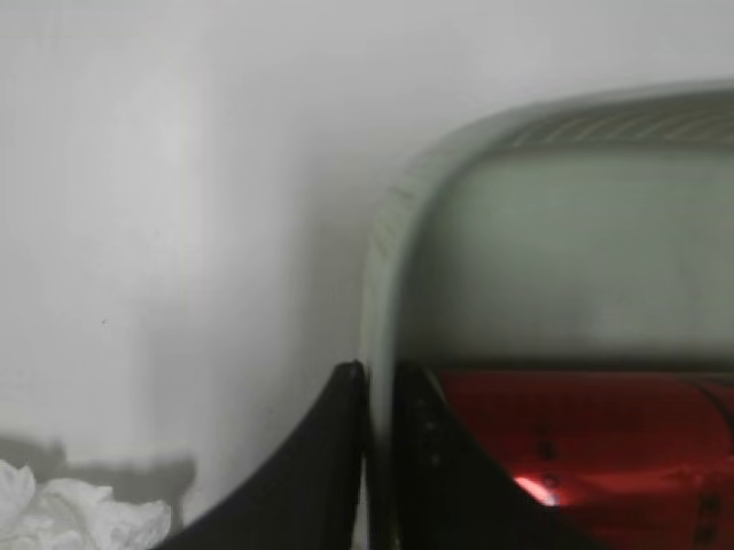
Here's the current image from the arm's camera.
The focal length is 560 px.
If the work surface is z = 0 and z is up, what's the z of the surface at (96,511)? 1.7 cm
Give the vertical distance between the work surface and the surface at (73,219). 0.0 cm
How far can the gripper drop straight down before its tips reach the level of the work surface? 6.9 cm
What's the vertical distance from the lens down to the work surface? 18.1 cm
